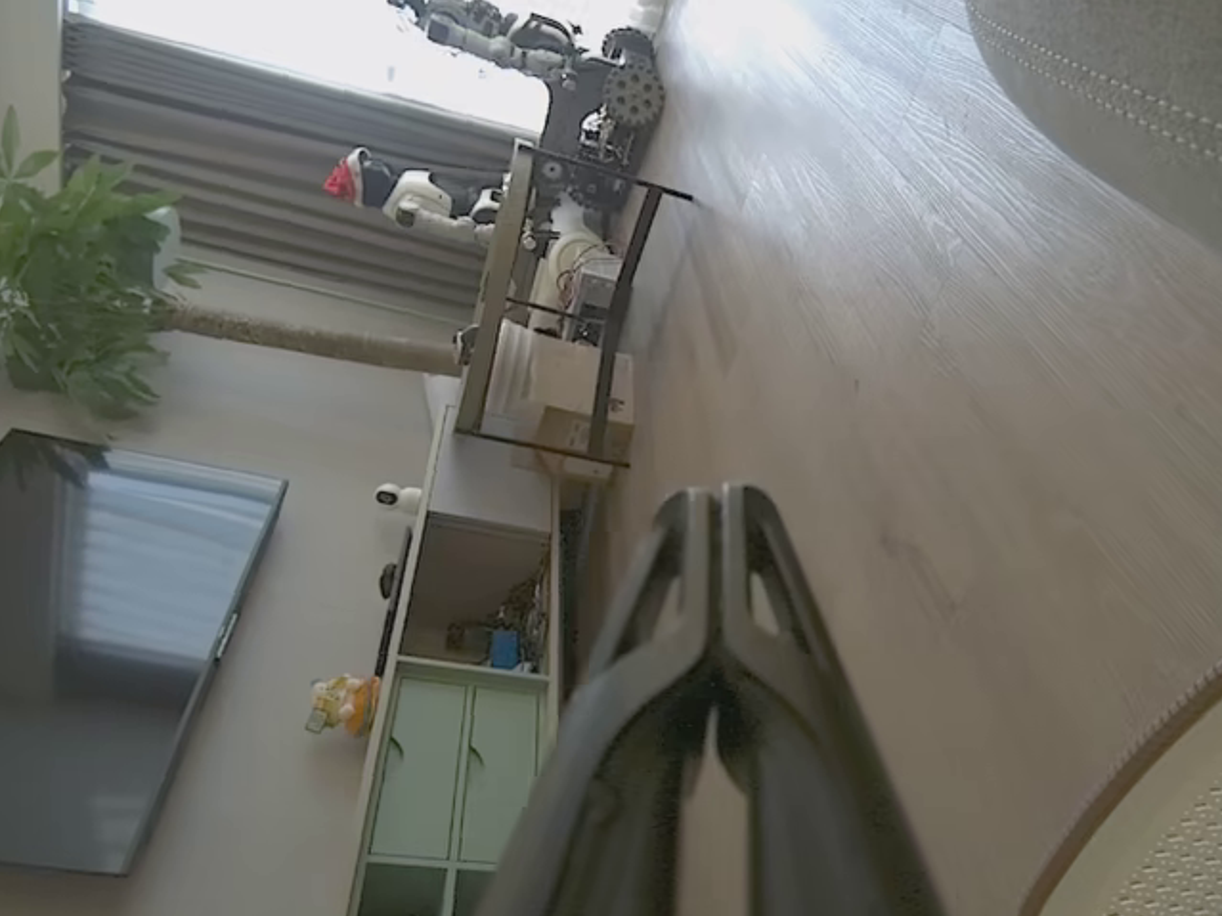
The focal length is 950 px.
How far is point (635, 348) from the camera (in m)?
2.732
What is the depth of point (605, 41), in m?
3.398
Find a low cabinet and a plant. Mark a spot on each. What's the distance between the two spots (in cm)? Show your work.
Low cabinet: pixel (463, 746), depth ≈ 185.4 cm
Plant: pixel (52, 287), depth ≈ 327.6 cm
Gap in the image plane ≈ 206.6 cm
Depth gap = 327.6 - 185.4 = 142.2 cm
Total distance = √(gap in the image plane² + depth gap²) = √(206.6² + 142.2²) = 250.8 cm
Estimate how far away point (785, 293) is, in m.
1.560
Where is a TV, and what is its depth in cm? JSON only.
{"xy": [6, 651], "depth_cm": 215.1}
